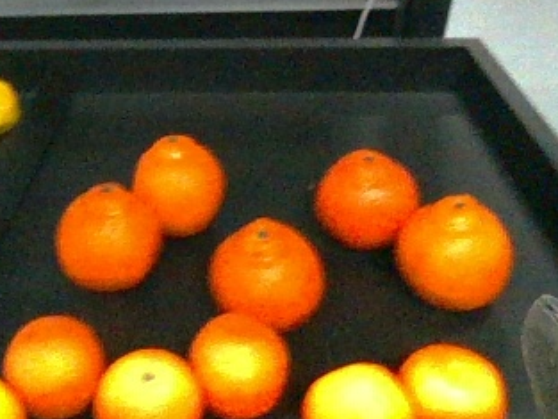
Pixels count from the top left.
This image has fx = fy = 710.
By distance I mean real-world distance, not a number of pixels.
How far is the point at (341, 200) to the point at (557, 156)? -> 0.244 meters.
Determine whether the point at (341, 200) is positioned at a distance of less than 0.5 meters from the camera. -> No.
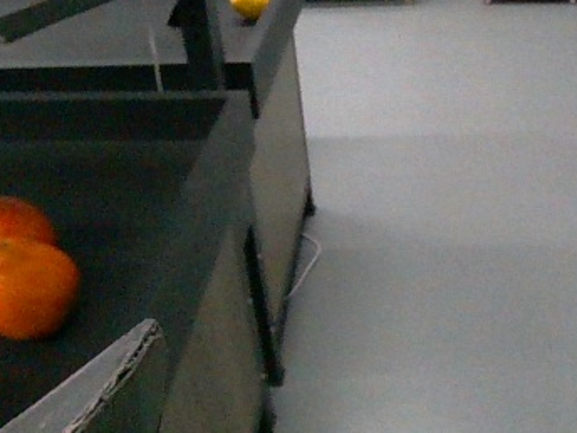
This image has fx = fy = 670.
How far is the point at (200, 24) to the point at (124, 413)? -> 0.865 meters.
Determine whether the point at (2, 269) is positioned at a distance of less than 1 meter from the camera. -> Yes.
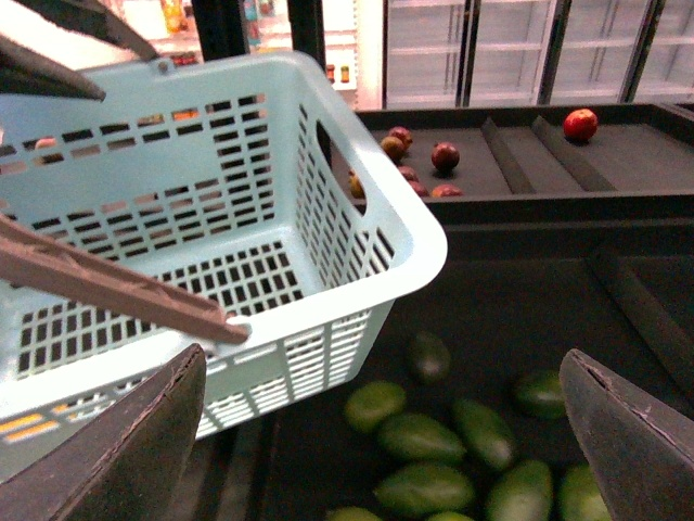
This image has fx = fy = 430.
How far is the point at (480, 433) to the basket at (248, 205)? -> 0.352 meters.
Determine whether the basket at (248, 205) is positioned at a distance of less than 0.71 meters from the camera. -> Yes.
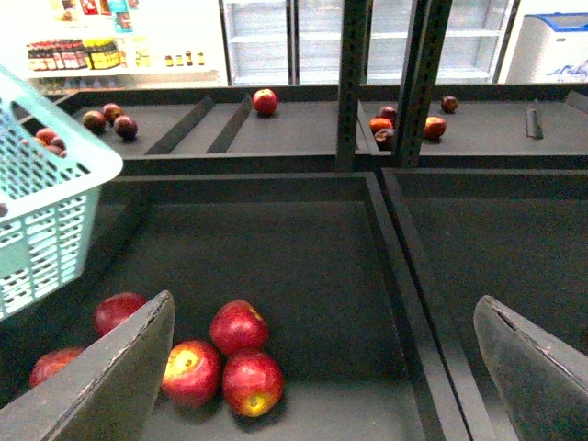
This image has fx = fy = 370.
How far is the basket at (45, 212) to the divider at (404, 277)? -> 0.515 meters.
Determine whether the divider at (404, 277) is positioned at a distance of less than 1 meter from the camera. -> Yes.
